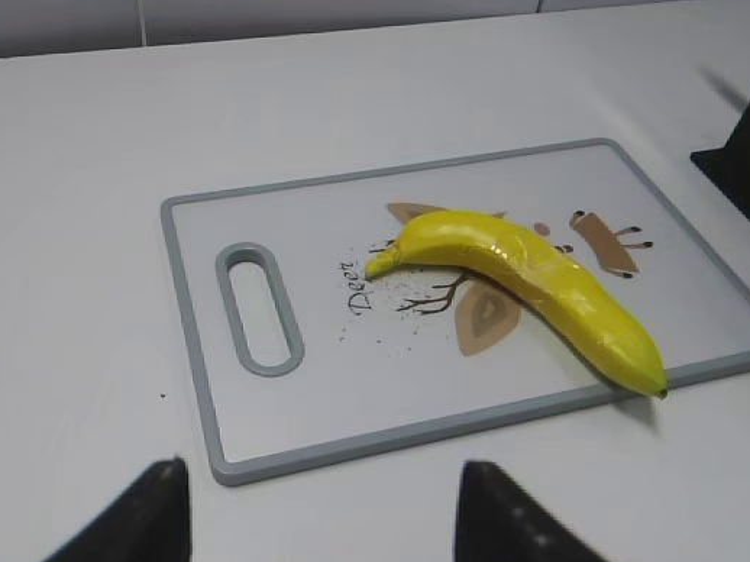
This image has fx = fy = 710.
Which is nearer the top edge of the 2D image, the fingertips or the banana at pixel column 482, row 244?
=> the banana at pixel column 482, row 244
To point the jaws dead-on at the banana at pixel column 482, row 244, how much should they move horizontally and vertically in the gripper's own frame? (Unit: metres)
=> right 0.104 m and down 0.036 m
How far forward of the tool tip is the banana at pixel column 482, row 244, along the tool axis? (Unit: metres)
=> 0.336 m
